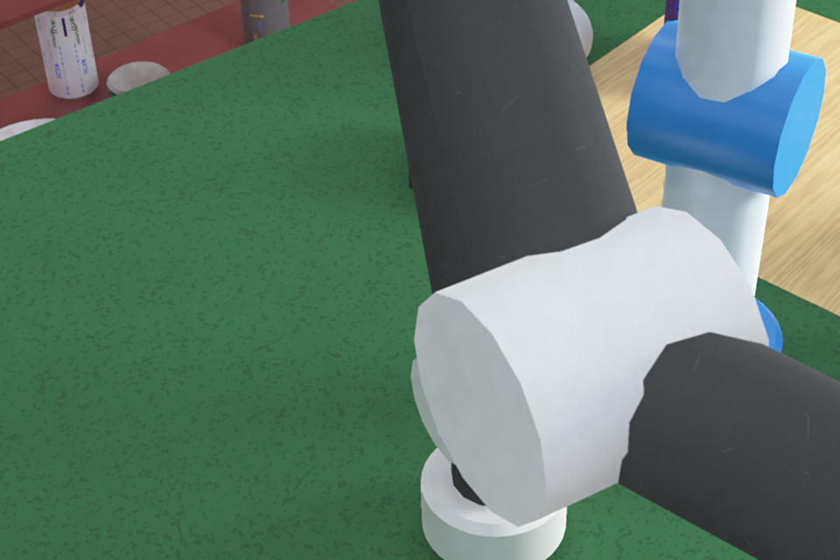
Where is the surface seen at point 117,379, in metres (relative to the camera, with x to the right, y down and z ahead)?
(-0.162, 0.053, 0.842)

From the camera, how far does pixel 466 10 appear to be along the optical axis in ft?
1.252

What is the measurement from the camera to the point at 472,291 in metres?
0.322

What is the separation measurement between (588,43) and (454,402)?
730mm

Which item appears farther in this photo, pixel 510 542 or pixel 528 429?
pixel 510 542

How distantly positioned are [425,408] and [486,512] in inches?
2.28

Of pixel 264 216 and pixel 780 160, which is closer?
pixel 780 160

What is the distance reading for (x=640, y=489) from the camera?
325 millimetres

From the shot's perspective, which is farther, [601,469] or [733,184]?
[733,184]

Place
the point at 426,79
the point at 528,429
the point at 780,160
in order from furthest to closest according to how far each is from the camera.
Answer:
the point at 780,160 > the point at 426,79 > the point at 528,429

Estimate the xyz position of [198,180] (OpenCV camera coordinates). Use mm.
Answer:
(-139, -62, 980)

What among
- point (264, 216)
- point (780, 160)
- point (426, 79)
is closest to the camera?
point (426, 79)

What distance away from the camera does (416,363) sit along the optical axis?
69.5 centimetres

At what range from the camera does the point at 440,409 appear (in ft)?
1.143

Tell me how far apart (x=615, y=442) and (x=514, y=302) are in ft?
0.114

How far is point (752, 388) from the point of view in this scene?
12.28 inches

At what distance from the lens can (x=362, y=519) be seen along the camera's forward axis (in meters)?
0.762

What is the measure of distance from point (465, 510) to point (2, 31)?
91.82 inches

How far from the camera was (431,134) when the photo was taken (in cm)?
63.0

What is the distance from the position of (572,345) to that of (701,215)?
1.443 ft

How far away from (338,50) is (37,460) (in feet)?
1.361

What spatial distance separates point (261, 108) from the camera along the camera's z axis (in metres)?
1.041

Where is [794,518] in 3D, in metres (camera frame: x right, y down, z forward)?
(0.073, 0.046, 0.305)
